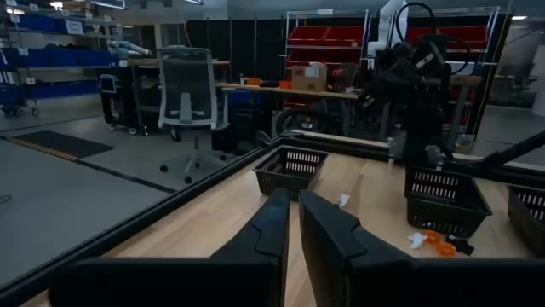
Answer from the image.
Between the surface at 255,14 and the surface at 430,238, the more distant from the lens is the surface at 255,14.
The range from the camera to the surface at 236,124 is 8.0 feet.
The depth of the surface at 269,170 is 1.9 feet.
